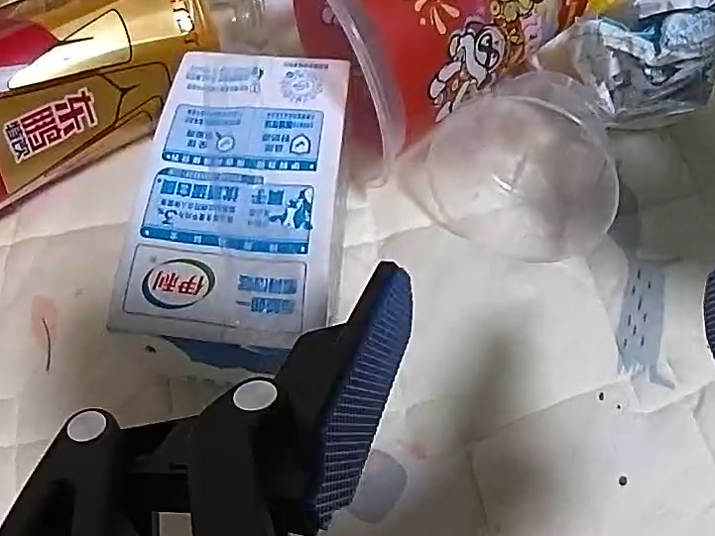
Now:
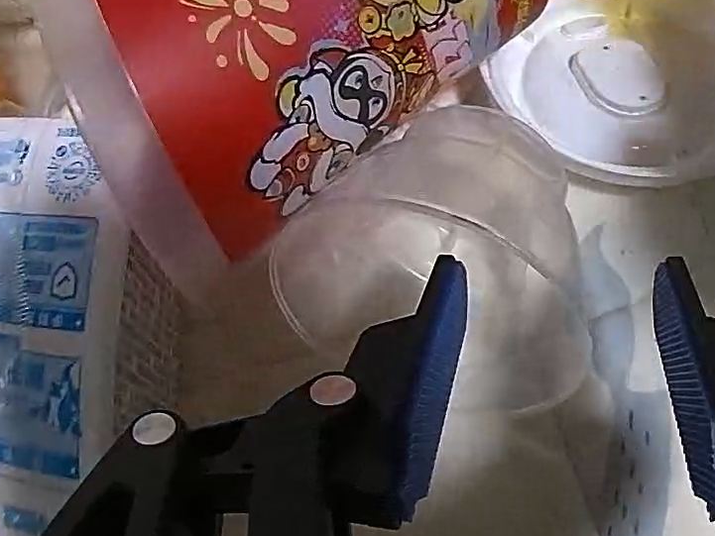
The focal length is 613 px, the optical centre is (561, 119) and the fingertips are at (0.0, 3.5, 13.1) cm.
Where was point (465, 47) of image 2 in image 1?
[540, 30]
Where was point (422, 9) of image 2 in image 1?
[520, 5]
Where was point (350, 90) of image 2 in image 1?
[483, 47]
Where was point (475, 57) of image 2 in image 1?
[545, 37]
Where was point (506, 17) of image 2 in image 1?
[563, 14]
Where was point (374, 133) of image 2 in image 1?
[489, 76]
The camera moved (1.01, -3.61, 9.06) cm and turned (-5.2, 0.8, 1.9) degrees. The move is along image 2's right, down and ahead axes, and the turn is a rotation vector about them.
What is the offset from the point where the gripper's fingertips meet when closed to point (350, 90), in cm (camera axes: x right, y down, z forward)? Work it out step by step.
Same point in image 1: (483, 47)
Lens distortion: small
Corrected for the turn = (483, 47) rotated by (5.2, -0.8, -1.9) degrees = (470, -8)
Parallax in x = 470 − 350 = 120 px
Pixels from centre = 470 − 561 = -91 px
Depth = (focal length × move right − pixels from centre × move ahead) ÷ parallax = (613 × 1.01 − (-91) × 9.06) ÷ 120 = (619.13 − (-824.46)) ÷ 120 = 1443.59 ÷ 120 = 12.0 cm
Right of the camera ≈ -4.3 cm
Down from the camera ≈ -0.6 cm
Offset = (right, down, depth) − fingertips = (-4.3, -0.6, 12.0) − (0.0, 3.5, 13.1) = (-4.3, -4.1, -1.1) cm
Would the fingertips close on that exact spot? no
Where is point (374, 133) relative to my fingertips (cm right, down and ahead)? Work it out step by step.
Same point in image 1: (489, 76)
Lens distortion: small
Corrected for the turn = (489, 76) rotated by (5.2, -0.8, -1.9) degrees = (477, 22)
Parallax in y = 22 − 133 = -111 px
Pixels from centre = 22 − 119 = -97 px
Depth = (focal length × move down − pixels from centre × move ahead) ÷ parallax = (613 × (-3.61) − (-97) × 9.06) ÷ (-111) = (-2212.93 − (-878.82)) ÷ (-111) = -1334.11 ÷ (-111) = 12.0 cm
Right of the camera = (x − centre x) × depth ÷ focal length = (374 − 561) × 12.0 ÷ 613 = -3.7 cm
Down from the camera = (y − centre y) × depth ÷ focal length = (133 − 119) × 12.0 ÷ 613 = 0.3 cm
Offset = (right, down, depth) − fingertips = (-3.7, 0.3, 12.0) − (0.0, 3.5, 13.1) = (-3.7, -3.2, -1.1) cm
Would the fingertips close on that exact spot? no
